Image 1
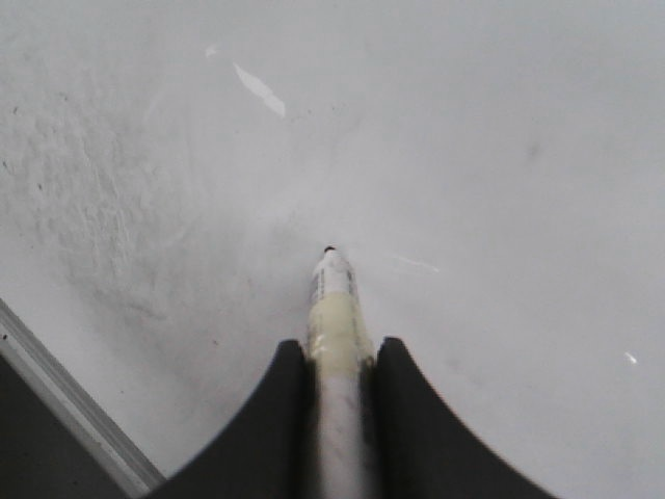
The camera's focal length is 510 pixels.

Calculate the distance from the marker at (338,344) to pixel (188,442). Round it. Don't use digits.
Fifteen centimetres

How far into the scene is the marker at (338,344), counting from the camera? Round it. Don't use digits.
Eleven centimetres

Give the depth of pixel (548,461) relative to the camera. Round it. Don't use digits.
Seventeen centimetres

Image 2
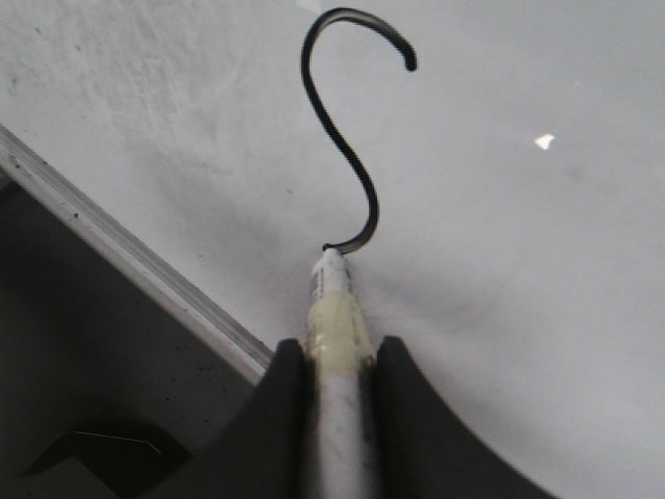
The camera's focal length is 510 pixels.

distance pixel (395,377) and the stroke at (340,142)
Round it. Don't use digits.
Eleven centimetres

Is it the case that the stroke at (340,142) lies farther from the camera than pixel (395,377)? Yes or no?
Yes

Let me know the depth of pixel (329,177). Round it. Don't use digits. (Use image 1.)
Twenty centimetres

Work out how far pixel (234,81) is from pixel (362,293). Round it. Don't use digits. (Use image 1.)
Ten centimetres

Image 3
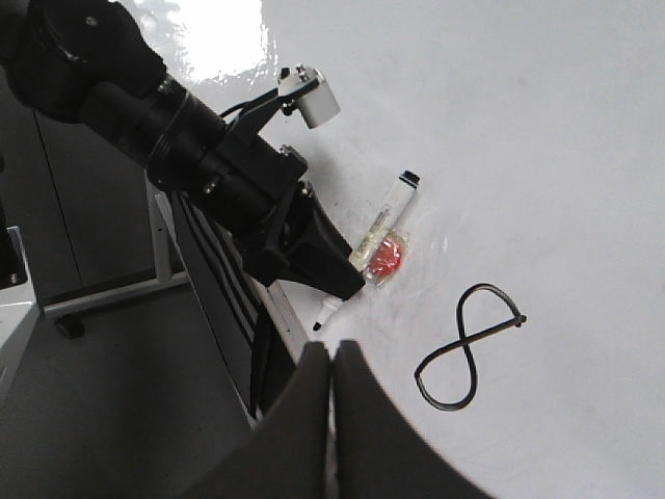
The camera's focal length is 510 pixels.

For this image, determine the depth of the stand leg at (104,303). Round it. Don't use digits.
One hundred thirty-three centimetres

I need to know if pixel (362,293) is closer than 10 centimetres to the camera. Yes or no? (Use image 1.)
No

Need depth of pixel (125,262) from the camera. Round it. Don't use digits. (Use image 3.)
One hundred thirty-one centimetres

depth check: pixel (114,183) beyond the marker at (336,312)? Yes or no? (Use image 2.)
Yes

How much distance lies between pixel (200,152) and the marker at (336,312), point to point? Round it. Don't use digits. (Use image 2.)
Eleven centimetres

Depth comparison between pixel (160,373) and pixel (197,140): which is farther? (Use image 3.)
Pixel (160,373)

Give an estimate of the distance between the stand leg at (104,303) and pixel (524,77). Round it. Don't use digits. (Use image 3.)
One hundred twenty-six centimetres

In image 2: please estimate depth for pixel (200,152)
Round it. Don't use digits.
Twenty-one centimetres

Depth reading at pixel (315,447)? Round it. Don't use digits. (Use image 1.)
Eight centimetres

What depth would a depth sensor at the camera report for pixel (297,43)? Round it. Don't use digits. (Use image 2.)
Eighteen centimetres

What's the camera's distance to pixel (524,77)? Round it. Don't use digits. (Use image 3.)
Thirty-five centimetres

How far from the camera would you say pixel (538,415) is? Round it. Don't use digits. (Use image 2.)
Eighteen centimetres

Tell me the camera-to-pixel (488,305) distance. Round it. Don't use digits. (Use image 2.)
Seventeen centimetres

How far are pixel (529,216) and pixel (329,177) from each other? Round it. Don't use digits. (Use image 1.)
Seven centimetres

